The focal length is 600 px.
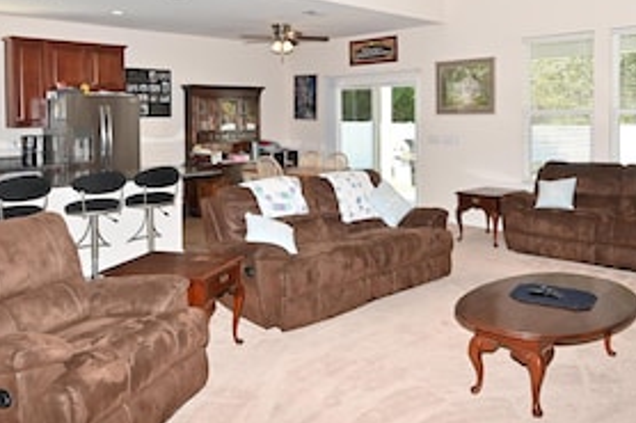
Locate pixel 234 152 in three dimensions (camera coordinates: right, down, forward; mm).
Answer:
(-1267, -985, 9471)

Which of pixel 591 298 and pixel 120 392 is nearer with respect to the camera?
pixel 120 392

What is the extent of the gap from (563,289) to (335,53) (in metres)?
6.51

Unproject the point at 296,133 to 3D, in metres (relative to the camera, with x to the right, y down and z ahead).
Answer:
(-0.34, -1.37, 10.15)

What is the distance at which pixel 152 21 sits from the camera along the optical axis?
24.2ft

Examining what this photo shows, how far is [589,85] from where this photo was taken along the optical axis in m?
6.44

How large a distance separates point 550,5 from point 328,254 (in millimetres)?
4292

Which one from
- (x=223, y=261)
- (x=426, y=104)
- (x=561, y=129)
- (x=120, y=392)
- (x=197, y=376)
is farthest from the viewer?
(x=426, y=104)

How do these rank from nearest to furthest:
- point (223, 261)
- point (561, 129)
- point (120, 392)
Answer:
point (120, 392), point (223, 261), point (561, 129)

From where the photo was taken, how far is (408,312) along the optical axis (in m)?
4.56

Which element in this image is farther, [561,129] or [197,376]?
[561,129]

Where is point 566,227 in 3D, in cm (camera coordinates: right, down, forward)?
(243, 13, 581)

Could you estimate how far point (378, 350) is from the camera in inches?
152

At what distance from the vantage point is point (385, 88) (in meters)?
8.95

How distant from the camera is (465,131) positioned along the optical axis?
771cm

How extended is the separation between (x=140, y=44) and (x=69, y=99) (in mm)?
1803

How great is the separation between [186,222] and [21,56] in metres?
2.95

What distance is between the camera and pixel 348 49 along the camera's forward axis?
29.6 feet

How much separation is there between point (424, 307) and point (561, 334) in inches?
67.7

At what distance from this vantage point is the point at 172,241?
5.89 meters

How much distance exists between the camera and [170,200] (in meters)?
5.59

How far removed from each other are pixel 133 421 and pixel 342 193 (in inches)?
116
